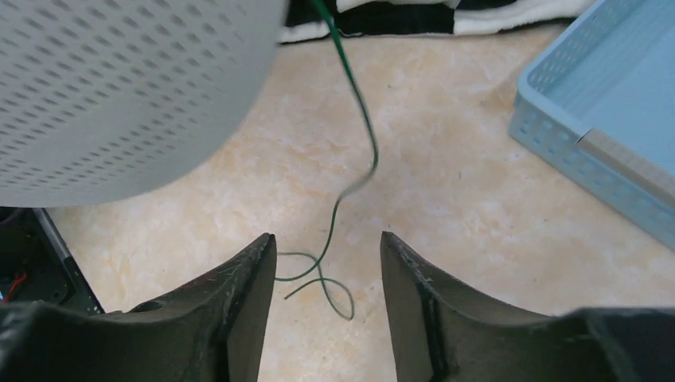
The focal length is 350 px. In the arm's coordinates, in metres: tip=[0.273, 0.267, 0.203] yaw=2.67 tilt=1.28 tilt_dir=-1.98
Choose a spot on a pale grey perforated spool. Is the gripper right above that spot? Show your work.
Pale grey perforated spool: pixel (132, 76)
Spot straight below the gripper: (374, 294)
Error right in the picture ≈ -0.025 m
Error up in the picture ≈ 0.014 m
Picture right, in the arm's axes = (cos(yaw), sin(yaw)) = (cos(2.67), sin(2.67)) = (-0.891, 0.454)
Picture up, in the arm's axes = (-sin(yaw), cos(yaw)) = (-0.454, -0.891)
Move = error right × picture right + error up × picture up = -0.025 × (-0.891, 0.454) + 0.014 × (-0.454, -0.891) = (0.016, -0.024) m
Target = tip + move = (0.273, 0.267) + (0.016, -0.024) = (0.289, 0.243) m
Length of the move = √(0.016² + (-0.024)²) = 0.029 m
Lined up (within 0.02 m)? 0.029 ≥ 0.02, so no
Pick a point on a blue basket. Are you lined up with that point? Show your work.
Blue basket: pixel (606, 147)
Spot straight below the gripper: (374, 294)
Error right in the picture ≈ 0.172 m
Error up in the picture ≈ 0.080 m
Picture right, in the arm's axes = (cos(yaw), sin(yaw)) = (cos(2.67), sin(2.67)) = (-0.891, 0.454)
Picture up, in the arm's axes = (-sin(yaw), cos(yaw)) = (-0.454, -0.891)
Move = error right × picture right + error up × picture up = 0.172 × (-0.891, 0.454) + 0.080 × (-0.454, -0.891) = (-0.190, 0.007) m
Target = tip + move = (0.273, 0.267) + (-0.190, 0.007) = (0.083, 0.274) m
Length of the move = √((-0.190)² + 0.007²) = 0.190 m
Lined up (within 0.02 m)? 0.190 ≥ 0.02, so no
